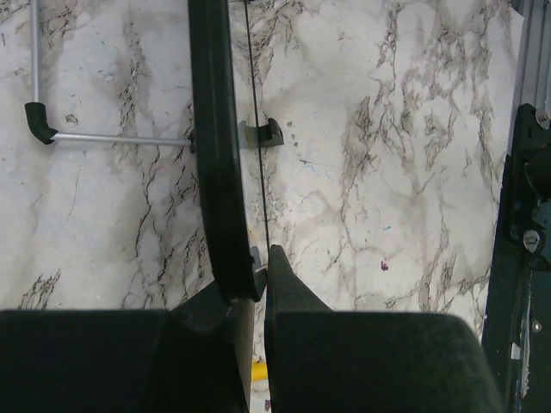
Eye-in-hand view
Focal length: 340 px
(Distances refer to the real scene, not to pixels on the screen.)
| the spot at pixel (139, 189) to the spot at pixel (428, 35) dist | 14.8 inches. |
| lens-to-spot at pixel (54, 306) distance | 8.0 inches. |
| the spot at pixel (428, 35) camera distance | 15.7 inches. |
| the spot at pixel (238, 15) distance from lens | 11.7 inches. |
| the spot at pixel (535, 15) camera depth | 20.1 inches. |
